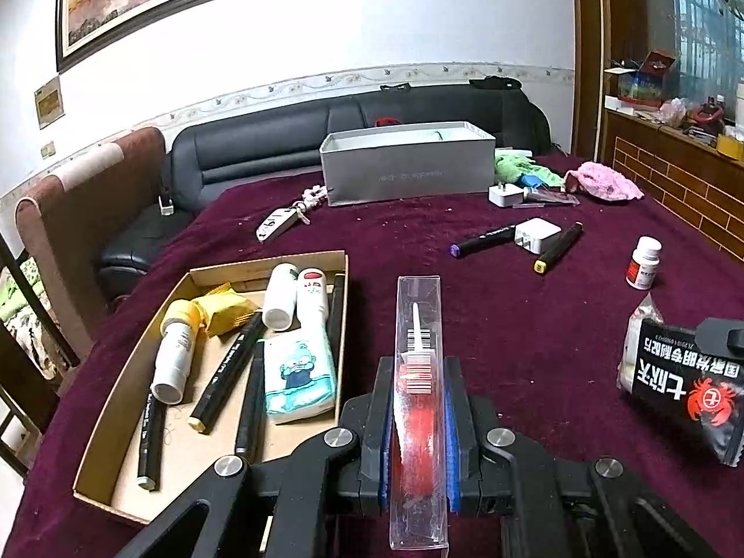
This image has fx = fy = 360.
the white charger @ [537, 235] real width: 5 cm.
the grey oblong box @ [408, 170] camera depth: 56 cm.
distance from camera to the white pill bottle @ [644, 262]: 34 cm.
more distant: the green cloth @ [521, 170] or the white charger @ [537, 235]: The green cloth.
